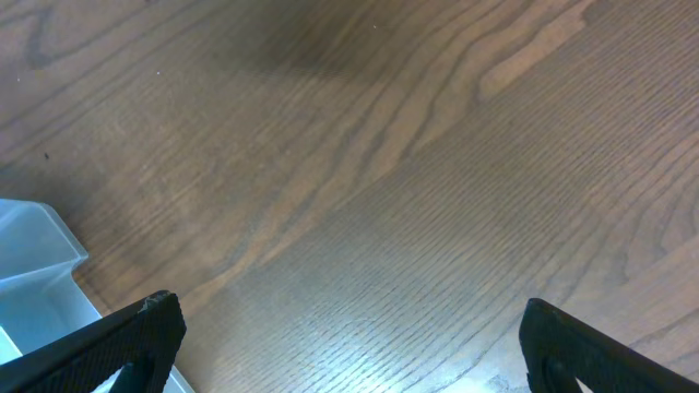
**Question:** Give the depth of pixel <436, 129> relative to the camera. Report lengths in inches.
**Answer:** 11.2 in

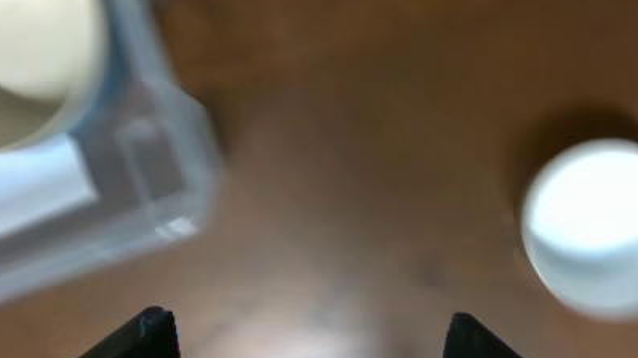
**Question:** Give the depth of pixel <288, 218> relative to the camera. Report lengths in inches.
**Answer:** 17.0 in

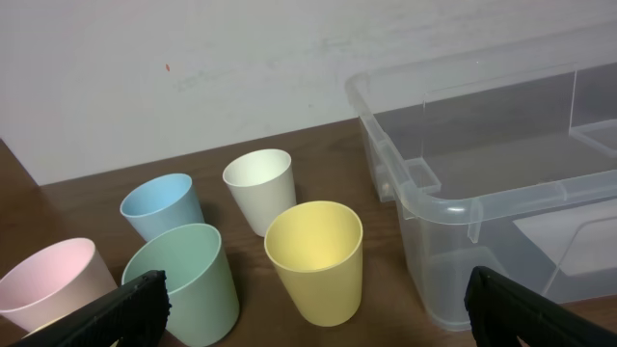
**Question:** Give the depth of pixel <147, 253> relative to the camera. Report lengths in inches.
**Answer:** 10.3 in

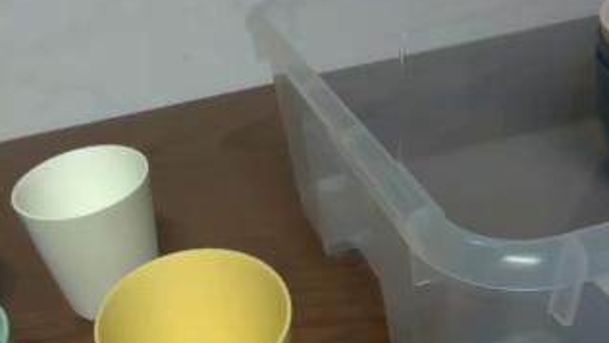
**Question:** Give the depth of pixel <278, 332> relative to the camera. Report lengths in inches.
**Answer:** 9.7 in

